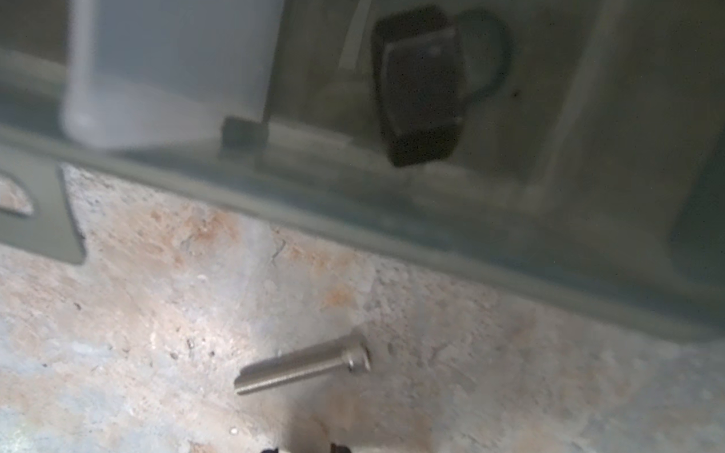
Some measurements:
How far do you reckon the spot at column 458, row 413 is from the spot at column 355, row 131? (Unit: centimetres) No need to be exact. Digits only.

7

How far do you reckon the spot at column 253, row 292 is from the spot at column 181, row 429? (Unit: centimetres) No need to be exact. Digits only.

5

How far do you reckon the spot at column 507, row 293 is from the spot at column 10, row 283? (Unit: centimetres) No need to be exact. Digits only.

13

What's the depth of the spot at column 507, row 293 in this frame? (Unit: centimetres) No need to be exact. Digits only.

9

Camera-to-spot at column 263, row 376 range? (Unit: centimetres) No need to be exact. Digits only.

9

Quick one: depth of the spot at column 181, row 429? (Unit: centimetres) No need to be exact. Digits only.

10

Let me know the depth of the spot at column 10, row 283. (Unit: centimetres) No need to be exact. Digits only.

9

